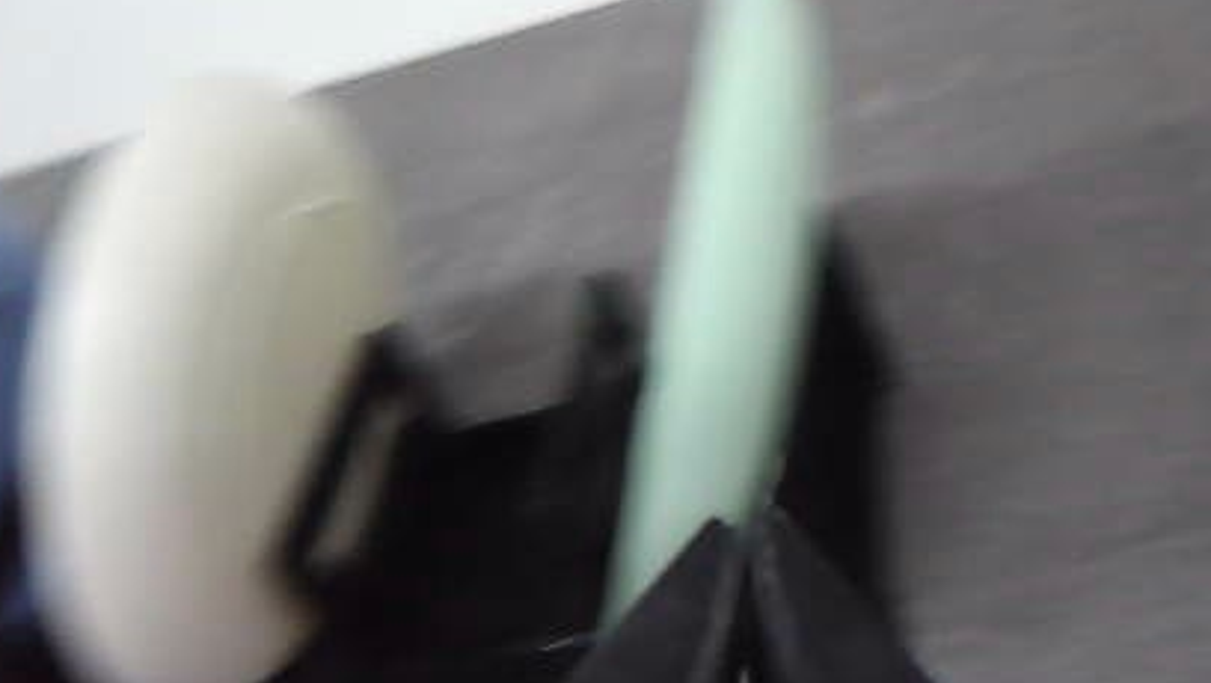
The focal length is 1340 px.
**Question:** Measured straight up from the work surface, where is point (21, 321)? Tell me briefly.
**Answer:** It's 114 mm up.

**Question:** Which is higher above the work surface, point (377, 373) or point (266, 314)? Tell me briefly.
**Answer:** Point (266, 314) is higher.

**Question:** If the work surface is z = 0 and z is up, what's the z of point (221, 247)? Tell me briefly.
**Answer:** Its height is 160 mm.

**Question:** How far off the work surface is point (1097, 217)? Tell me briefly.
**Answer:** It's 0 mm up.

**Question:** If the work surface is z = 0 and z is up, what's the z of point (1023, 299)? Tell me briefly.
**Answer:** It's 0 mm up.

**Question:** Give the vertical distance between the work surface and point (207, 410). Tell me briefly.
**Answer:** Its height is 132 mm.

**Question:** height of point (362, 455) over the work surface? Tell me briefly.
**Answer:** Its height is 49 mm.

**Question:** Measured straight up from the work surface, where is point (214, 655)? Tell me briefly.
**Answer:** It's 69 mm up.

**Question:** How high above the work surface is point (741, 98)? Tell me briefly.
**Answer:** Its height is 170 mm.

